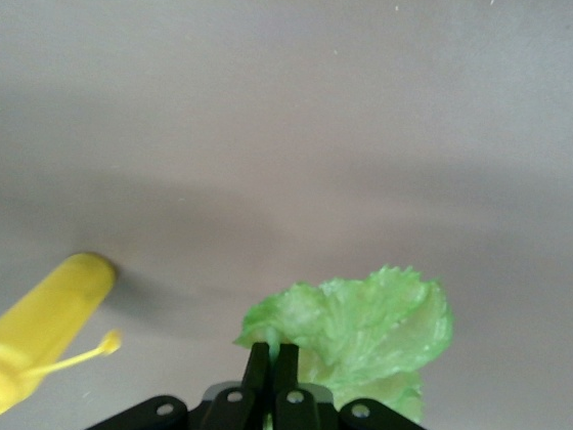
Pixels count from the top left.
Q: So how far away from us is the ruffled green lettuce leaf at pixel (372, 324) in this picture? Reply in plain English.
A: Somewhere near 0.147 metres.
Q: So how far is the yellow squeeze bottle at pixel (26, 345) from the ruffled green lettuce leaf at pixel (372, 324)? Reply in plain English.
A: It's about 0.233 metres.
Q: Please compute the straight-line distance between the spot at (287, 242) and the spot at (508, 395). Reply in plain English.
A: Just about 0.311 metres.
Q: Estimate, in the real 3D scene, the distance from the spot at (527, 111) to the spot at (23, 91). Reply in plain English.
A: About 0.414 metres.
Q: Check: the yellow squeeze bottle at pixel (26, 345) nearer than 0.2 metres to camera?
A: No
